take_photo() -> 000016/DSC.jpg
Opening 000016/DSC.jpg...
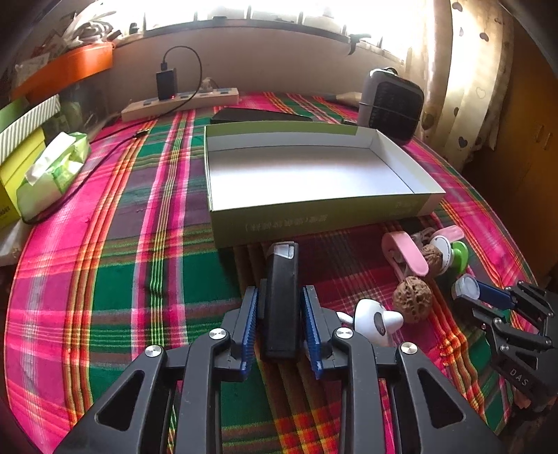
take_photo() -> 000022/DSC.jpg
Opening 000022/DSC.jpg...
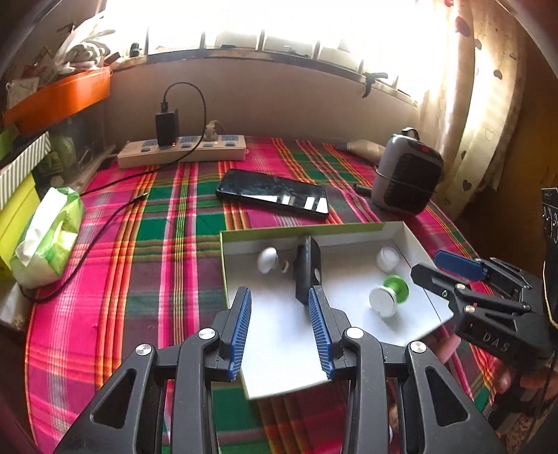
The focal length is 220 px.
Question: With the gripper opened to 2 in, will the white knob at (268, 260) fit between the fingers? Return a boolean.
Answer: true

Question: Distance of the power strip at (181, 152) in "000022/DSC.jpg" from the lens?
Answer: around 13.2 in

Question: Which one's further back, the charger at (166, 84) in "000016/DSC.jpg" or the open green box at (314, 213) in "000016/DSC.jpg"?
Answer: the charger

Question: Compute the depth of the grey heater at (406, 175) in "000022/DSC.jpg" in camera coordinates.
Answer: around 11.3 in

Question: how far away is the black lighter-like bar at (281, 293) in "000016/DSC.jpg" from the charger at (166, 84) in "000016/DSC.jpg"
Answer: around 17.9 in

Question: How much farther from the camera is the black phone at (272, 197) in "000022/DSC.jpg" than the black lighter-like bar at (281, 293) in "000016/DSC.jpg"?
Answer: 7.4 in

